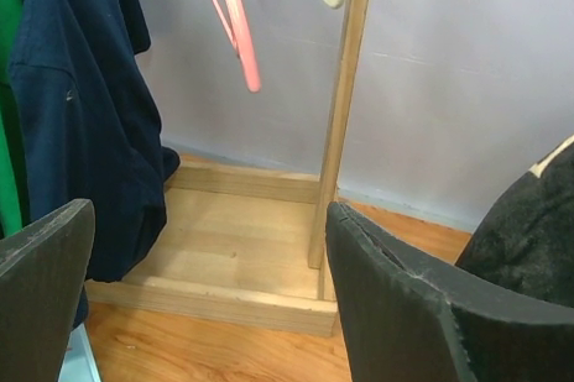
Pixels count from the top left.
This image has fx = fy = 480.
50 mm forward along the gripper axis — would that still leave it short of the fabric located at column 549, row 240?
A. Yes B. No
A
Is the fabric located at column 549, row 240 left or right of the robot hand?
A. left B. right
B
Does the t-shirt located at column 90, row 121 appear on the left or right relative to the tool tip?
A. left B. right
A
